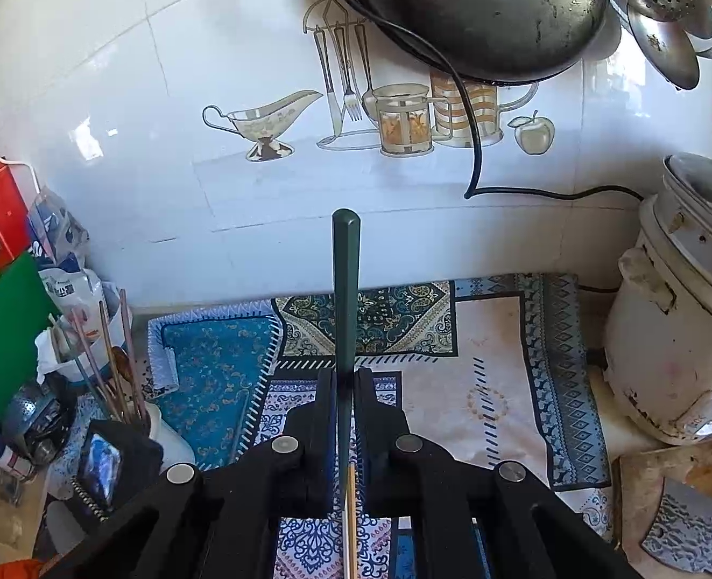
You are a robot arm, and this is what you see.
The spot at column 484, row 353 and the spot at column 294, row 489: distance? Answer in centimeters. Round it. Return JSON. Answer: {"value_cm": 38}
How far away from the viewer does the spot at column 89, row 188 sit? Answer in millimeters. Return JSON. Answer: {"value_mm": 354}
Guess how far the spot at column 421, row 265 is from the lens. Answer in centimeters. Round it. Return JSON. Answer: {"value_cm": 40}
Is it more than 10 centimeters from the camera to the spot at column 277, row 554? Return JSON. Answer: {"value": true}
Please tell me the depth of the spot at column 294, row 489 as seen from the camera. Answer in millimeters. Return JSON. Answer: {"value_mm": 65}
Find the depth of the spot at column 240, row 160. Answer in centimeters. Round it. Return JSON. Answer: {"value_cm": 33}
